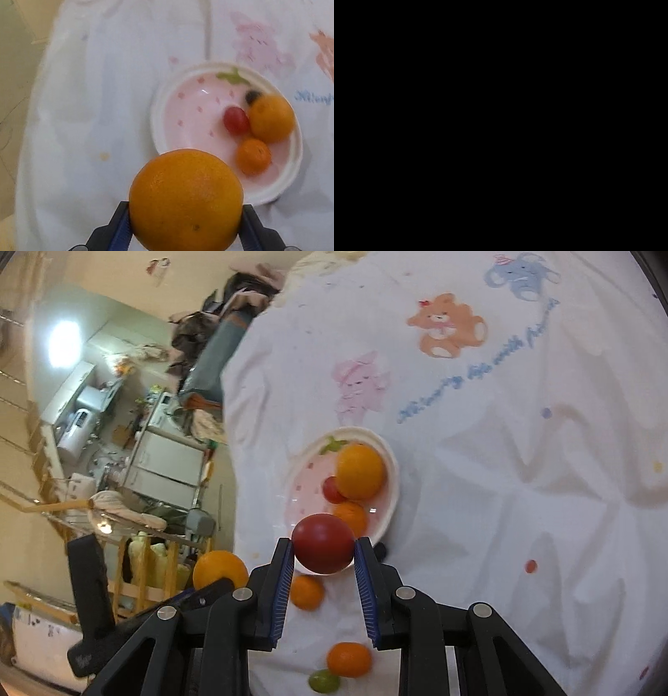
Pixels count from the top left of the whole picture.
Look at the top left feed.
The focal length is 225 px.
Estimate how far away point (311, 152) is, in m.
0.276
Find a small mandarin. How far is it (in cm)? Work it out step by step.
Position in the image: (253, 156)
Edge pixels: (239, 143), (265, 171)
Span in the image = √((265 - 239)² + (171 - 143)²) = 38 px
Actual span ≈ 4.5 cm
Depth = focal length · actual span / span in the image = 225 · 4.5 / 38 = 26.6 cm
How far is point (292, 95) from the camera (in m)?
0.308
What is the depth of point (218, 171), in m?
0.109
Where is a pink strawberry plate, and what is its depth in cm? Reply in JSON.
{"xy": [180, 100], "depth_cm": 28.2}
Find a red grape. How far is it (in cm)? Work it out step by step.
Position in the image: (235, 121)
Edge pixels: (233, 106), (238, 135)
Span in the image = √((238 - 233)² + (135 - 106)²) = 29 px
Actual span ≈ 3.7 cm
Depth = focal length · actual span / span in the image = 225 · 3.7 / 29 = 28.7 cm
